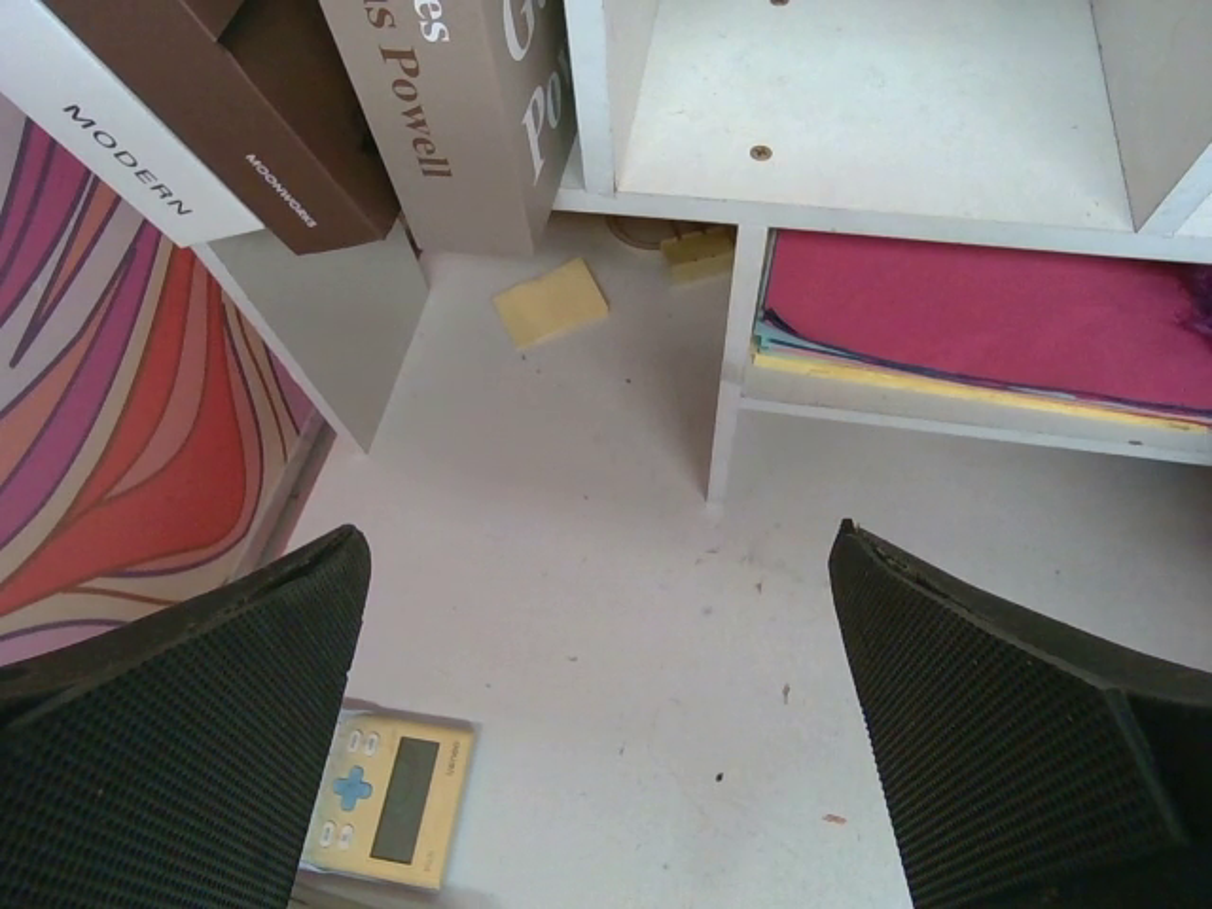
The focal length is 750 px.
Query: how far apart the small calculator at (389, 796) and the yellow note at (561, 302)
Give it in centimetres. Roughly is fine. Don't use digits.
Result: thirty-five centimetres
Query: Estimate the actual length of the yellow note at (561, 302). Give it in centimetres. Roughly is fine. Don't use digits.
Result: seven centimetres
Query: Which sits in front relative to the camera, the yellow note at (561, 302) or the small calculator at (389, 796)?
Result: the small calculator
